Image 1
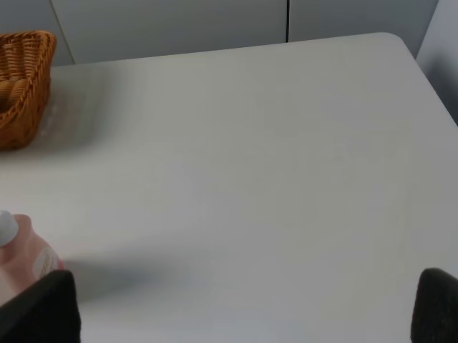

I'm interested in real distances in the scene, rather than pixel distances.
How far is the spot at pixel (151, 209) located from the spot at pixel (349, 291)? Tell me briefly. Roughly 21.9 cm in a straight line.
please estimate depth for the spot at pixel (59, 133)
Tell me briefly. The camera is 56.3 cm from the spot at pixel (59, 133).
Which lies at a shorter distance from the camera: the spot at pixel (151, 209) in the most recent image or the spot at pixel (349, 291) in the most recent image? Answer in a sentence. The spot at pixel (349, 291) in the most recent image is in front.
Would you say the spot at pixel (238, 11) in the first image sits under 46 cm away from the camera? no
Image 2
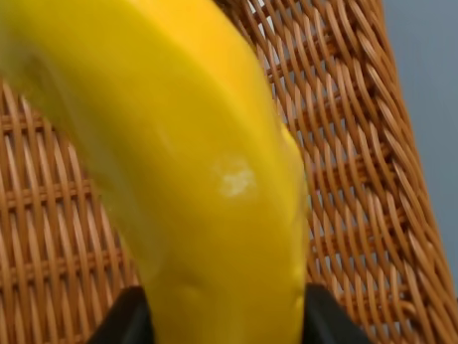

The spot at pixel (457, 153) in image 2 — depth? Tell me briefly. Depth: 33.4 cm.
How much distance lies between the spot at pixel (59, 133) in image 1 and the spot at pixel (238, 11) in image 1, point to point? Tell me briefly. Close to 38.5 cm.
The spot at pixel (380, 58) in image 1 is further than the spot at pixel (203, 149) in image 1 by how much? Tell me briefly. Close to 8.7 cm.
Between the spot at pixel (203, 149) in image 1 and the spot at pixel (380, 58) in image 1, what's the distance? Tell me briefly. Best guess: 29.0 cm.
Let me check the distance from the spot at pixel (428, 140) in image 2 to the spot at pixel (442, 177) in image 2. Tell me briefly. Best guess: 2.1 cm.
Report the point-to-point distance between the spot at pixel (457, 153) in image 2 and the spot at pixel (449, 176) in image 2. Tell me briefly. Best guess: 1.3 cm.
